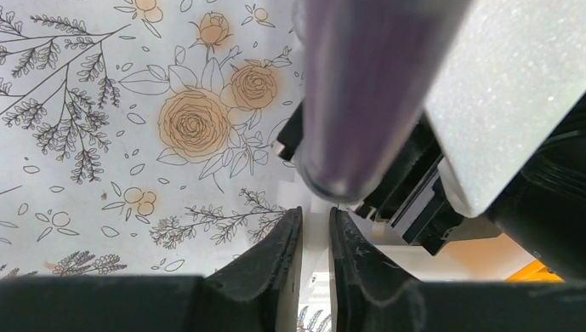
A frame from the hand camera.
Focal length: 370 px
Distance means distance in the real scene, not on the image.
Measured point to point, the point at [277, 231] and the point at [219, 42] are 144 mm apart.
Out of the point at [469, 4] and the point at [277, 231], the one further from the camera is the point at [277, 231].
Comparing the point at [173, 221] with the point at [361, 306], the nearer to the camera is the point at [361, 306].
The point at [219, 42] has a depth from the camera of 217 mm.
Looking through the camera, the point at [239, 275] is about 78 mm away.
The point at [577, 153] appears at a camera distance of 90 mm.
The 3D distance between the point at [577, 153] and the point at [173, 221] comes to 190 mm.
